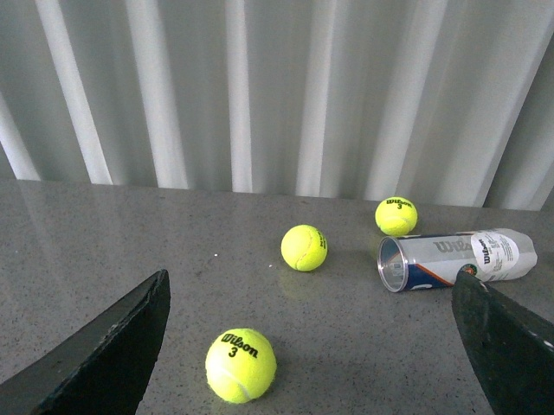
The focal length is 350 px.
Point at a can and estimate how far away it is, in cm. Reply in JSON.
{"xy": [454, 260], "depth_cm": 44.8}
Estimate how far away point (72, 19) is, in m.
0.536
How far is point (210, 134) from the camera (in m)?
0.659
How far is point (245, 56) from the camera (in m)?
0.555
